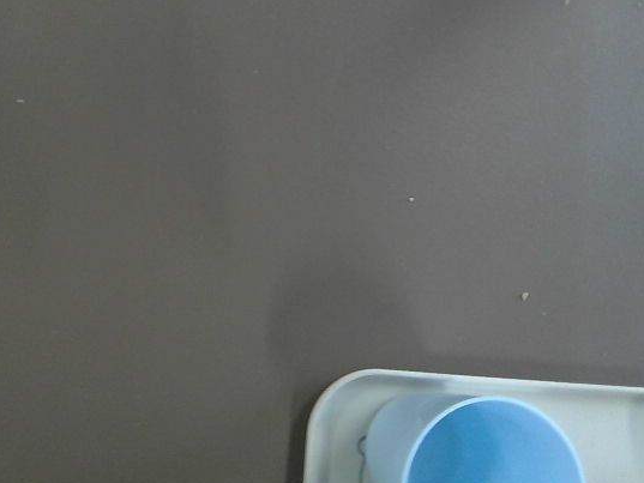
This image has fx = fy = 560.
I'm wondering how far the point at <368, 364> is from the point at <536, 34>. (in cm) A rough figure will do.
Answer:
about 23 cm
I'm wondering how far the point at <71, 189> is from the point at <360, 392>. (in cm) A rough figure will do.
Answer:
about 19 cm
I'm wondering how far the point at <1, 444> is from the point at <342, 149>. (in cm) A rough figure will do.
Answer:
about 24 cm
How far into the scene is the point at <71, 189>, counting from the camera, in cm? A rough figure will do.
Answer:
about 29 cm
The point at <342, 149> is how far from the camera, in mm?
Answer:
about 323 mm
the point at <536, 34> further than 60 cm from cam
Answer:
nope
